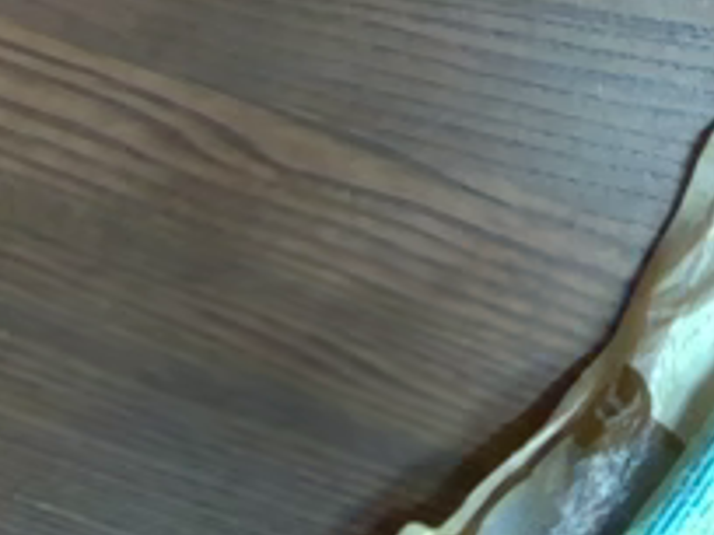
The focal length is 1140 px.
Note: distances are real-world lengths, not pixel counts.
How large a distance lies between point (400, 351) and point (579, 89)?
0.08 metres

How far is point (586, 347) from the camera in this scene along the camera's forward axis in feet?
0.98

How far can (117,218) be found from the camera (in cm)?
30.6

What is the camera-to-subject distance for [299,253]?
0.994 feet

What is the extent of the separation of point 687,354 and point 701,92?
0.07 meters

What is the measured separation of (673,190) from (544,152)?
0.04m

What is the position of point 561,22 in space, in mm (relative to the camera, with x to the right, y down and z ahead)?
(54, -64, 290)

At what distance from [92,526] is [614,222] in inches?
6.34

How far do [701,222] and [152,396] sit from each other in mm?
151

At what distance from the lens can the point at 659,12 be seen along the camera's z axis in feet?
0.94

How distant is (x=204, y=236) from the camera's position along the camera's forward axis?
30.4 centimetres

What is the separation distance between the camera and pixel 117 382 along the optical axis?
0.31 m

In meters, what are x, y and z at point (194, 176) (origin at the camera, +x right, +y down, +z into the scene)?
(-0.042, -0.024, 0.303)

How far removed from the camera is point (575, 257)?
297mm

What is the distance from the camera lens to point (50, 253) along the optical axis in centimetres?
30.8

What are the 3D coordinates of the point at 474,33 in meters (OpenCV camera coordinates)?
(0.031, -0.061, 0.292)

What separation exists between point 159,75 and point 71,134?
0.091 ft

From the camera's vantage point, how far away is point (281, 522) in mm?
312
